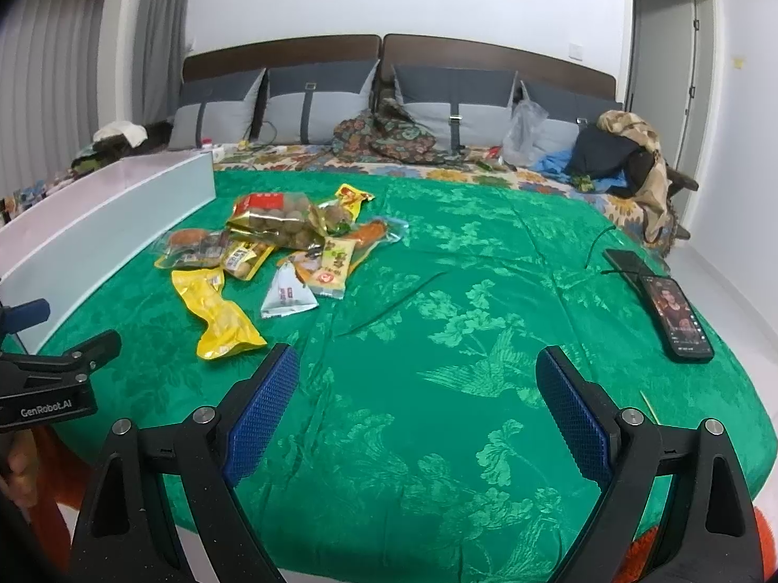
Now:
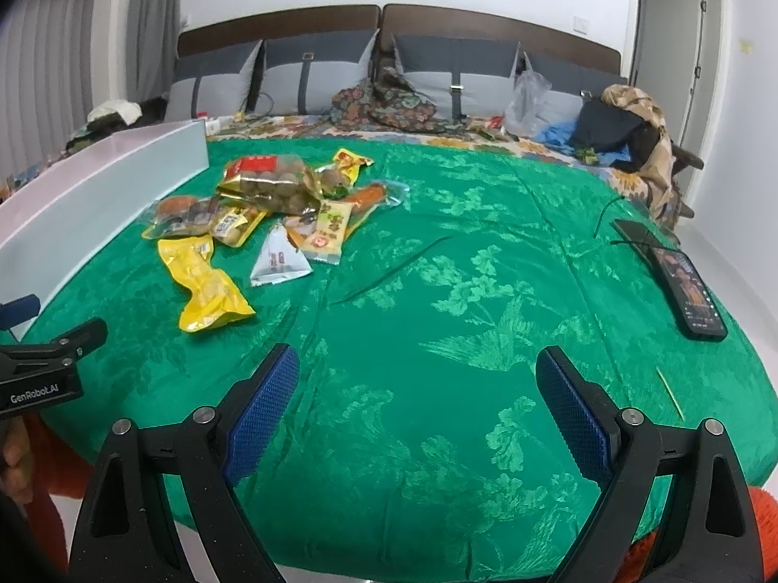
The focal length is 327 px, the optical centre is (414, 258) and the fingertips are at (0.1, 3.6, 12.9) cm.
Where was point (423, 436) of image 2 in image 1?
[420, 455]
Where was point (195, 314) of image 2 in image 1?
[211, 343]
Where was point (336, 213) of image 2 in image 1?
[340, 250]
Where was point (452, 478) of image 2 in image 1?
[446, 490]
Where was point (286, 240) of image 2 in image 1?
[294, 276]
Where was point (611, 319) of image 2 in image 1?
[598, 347]
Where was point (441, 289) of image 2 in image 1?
[437, 322]
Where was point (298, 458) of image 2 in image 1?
[308, 473]
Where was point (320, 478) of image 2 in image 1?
[327, 491]
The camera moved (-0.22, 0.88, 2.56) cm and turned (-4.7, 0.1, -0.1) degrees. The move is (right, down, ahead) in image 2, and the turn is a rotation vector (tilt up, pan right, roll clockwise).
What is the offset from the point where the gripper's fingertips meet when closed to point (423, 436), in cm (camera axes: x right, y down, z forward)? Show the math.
Same point in image 1: (420, 455)
Lens distortion: too large to triangulate
Depth ≈ 17.4 cm
Right of the camera ≈ 0.6 cm
Down from the camera ≈ 10.6 cm
From the fingertips = (right, down, depth) − fingertips = (0.6, 10.6, 17.4) − (0.1, 3.6, 12.9) = (0.5, 7.0, 4.5) cm
Is that point where the fingertips would close? no
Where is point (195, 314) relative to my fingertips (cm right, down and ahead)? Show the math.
Same point in image 1: (211, 343)
Lens distortion: too large to triangulate
Depth ≈ 20.0 cm
Right of the camera ≈ -16.2 cm
Down from the camera ≈ 4.2 cm
From the fingertips = (right, down, depth) − fingertips = (-16.2, 4.2, 20.0) − (0.1, 3.6, 12.9) = (-16.3, 0.6, 7.1) cm
Is that point where the fingertips would close? no
